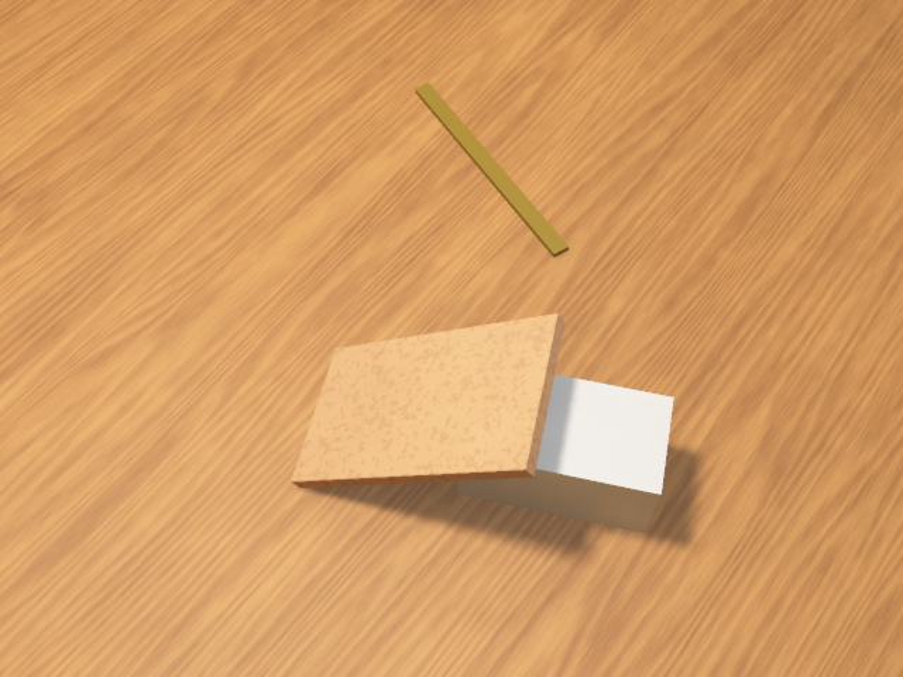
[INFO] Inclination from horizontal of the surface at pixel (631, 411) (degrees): 0 degrees
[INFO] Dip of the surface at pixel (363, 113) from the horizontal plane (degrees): 0 degrees
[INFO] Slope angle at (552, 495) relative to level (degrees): 90 degrees
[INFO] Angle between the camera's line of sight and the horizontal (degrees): 60 degrees
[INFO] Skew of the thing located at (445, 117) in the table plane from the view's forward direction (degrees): 31 degrees
